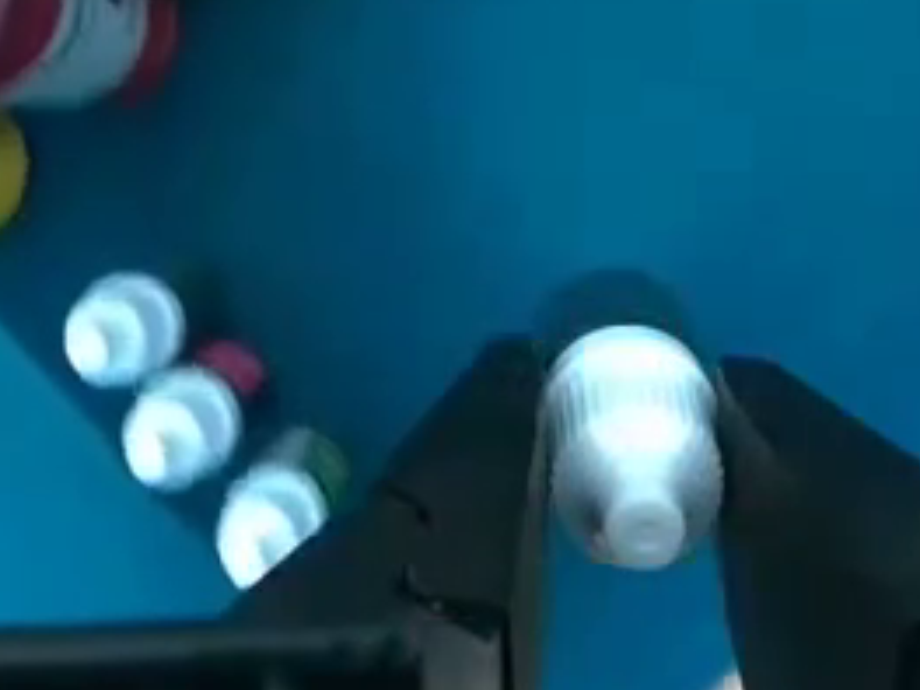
**Is the small white-capped bottle at (197,397) more than 4.8 cm wide?**
No.

**Which horizontal direction must the small white-capped bottle at (197,397) itself travel to be centred in the picture?**
Right.

